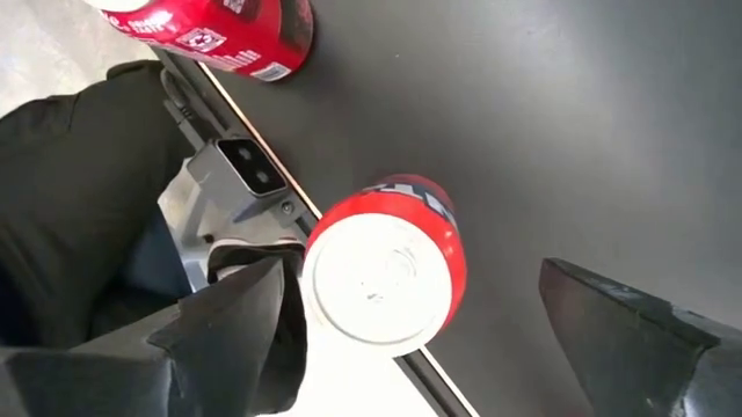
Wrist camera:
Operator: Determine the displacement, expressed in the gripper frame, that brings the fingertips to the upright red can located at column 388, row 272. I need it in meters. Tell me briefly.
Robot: I'd say 0.007 m to the left, 0.009 m down and 0.015 m forward.
